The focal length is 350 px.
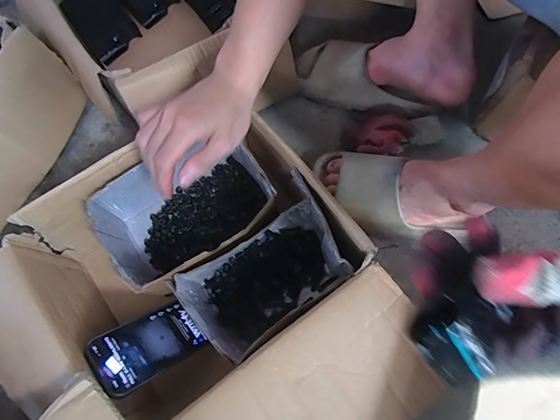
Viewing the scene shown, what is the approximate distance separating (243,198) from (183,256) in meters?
0.12

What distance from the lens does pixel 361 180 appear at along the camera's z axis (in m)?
0.48

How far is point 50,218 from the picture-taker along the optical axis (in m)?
0.46

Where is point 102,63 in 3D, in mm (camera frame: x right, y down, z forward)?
(-299, -248, 616)

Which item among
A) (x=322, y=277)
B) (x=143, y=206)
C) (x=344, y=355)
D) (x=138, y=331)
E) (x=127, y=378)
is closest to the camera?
(x=344, y=355)

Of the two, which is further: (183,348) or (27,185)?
(27,185)

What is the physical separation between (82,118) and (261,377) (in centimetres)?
53.8

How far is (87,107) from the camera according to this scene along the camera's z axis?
0.63m

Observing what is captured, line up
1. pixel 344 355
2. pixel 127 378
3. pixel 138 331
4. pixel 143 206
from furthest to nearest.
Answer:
1. pixel 143 206
2. pixel 138 331
3. pixel 127 378
4. pixel 344 355

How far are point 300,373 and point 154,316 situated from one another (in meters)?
0.21

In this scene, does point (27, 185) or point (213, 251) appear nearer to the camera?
point (213, 251)

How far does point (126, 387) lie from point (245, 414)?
0.452 feet

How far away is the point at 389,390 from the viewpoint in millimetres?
332

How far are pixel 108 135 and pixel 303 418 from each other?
54.4 centimetres

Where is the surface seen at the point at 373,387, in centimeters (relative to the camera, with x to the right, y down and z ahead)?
(8.9, 17.0, 33.2)

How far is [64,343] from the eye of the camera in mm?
372

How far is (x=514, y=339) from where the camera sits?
7.49 inches

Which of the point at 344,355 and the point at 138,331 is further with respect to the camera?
the point at 138,331

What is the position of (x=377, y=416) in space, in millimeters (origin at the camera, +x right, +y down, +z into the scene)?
(92, 193, 325)

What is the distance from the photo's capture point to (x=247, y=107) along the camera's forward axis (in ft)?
1.27

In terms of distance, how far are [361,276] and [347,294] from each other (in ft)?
0.08

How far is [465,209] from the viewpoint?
17.07 inches

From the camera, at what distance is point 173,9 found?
654 millimetres
